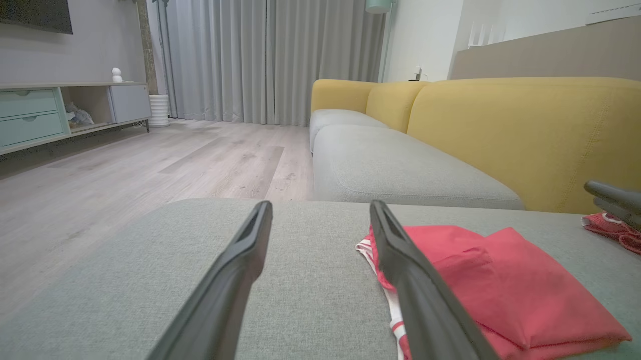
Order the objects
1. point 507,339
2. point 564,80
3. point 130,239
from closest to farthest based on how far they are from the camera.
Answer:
point 507,339
point 130,239
point 564,80

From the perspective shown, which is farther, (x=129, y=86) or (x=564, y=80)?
(x=129, y=86)

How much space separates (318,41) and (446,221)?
138.42 inches

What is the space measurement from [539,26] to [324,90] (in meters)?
1.833

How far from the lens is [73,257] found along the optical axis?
77.7 cm

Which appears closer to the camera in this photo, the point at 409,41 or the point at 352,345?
the point at 352,345

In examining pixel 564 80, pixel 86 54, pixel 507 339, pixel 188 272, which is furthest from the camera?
pixel 86 54

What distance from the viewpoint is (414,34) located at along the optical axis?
7.444 feet

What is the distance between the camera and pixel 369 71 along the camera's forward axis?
3.424 meters

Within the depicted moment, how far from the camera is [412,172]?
708 millimetres

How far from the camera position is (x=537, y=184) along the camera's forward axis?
67.8 cm

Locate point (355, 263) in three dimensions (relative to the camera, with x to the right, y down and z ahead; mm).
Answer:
(42, 85, 288)

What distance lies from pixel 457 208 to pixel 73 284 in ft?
1.888

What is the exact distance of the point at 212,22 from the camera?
120.89 inches

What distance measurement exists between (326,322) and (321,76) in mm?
3627

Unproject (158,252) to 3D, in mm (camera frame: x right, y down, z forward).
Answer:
(-199, 76, 297)

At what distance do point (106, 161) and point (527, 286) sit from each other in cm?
222.1

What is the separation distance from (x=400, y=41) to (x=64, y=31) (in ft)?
9.850

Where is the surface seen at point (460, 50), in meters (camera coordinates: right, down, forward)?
(0.961, -0.961, 1.631)

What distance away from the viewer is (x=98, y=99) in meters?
1.962

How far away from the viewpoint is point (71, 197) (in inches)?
45.26

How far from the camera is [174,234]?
13.12 inches

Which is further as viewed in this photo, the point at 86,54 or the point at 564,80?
the point at 86,54
